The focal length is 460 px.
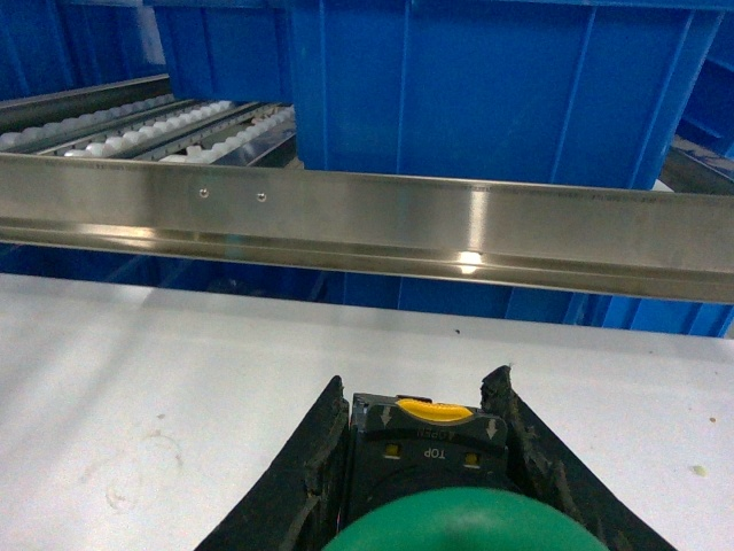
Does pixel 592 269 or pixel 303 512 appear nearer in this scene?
pixel 303 512

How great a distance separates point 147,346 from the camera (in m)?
0.483

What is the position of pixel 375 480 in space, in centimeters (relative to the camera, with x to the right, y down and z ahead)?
(0.0, 3.3, 7.8)

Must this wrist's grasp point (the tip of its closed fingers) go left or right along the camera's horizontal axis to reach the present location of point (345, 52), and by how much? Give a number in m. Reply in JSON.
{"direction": "left", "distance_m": 0.033}

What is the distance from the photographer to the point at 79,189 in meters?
0.445

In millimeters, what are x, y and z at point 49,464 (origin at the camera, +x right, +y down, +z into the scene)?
(-269, 148, 378)

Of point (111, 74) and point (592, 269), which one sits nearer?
point (592, 269)

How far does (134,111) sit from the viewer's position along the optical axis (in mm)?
826

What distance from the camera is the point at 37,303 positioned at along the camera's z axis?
21.13 inches

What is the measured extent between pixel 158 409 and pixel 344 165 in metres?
0.281

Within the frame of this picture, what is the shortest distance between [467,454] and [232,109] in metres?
0.905

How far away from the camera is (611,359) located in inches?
18.52

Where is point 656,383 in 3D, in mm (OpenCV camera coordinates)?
(275, 97, 448)

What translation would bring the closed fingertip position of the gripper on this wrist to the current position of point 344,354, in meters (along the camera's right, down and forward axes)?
(-0.041, 0.048, 0.372)

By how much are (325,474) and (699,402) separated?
0.483 m

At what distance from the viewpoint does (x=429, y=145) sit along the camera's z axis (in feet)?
1.302

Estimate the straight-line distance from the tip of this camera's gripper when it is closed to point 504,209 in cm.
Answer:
32.1

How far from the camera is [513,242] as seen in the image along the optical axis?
412mm

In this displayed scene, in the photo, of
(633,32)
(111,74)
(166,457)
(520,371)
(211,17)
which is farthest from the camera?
(111,74)

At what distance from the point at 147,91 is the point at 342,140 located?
725 mm

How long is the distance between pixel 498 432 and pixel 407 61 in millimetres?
346

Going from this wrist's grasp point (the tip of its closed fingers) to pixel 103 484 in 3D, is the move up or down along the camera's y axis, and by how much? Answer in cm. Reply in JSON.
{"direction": "down", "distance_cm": 13.6}

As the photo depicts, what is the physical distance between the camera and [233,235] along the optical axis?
0.450m

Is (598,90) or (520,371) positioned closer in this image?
(598,90)

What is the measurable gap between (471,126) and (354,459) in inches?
13.94

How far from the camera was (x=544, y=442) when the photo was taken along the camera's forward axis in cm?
7.5

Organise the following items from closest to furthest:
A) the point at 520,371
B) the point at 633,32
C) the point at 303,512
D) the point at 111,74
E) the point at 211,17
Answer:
the point at 303,512 → the point at 633,32 → the point at 520,371 → the point at 211,17 → the point at 111,74
